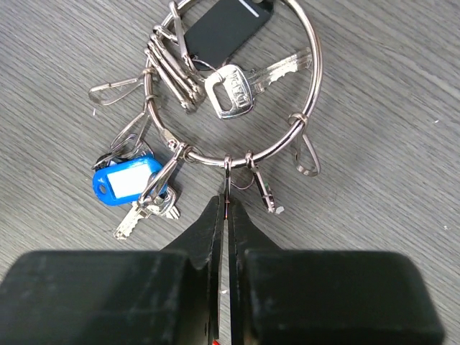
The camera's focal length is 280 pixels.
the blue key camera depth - 150mm.
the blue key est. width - 21mm.
